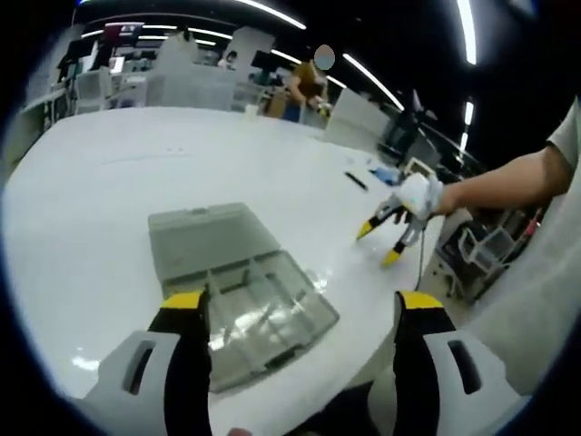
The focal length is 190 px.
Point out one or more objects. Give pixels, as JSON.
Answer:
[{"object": "bench", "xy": [109, 209]}]

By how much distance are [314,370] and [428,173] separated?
130.9cm

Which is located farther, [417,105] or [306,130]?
[417,105]

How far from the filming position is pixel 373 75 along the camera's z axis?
3.454 metres

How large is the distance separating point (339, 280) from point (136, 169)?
1.562ft

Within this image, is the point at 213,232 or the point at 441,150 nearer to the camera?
the point at 213,232

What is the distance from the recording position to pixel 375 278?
0.339 metres

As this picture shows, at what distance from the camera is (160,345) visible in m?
0.045

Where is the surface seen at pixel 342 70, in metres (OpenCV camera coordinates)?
(0.988, -3.160, 3.393)

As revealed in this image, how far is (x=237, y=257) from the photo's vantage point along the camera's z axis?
0.251 meters

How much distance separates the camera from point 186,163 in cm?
40.3

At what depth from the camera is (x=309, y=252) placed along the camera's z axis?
13.09 inches

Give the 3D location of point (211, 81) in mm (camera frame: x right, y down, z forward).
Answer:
(-513, -766, 858)

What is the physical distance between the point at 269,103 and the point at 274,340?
4.005 m

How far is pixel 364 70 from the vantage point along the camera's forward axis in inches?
132.51

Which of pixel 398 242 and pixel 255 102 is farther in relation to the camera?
pixel 255 102

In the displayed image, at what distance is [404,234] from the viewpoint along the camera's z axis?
340 millimetres

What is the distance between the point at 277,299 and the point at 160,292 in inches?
6.04
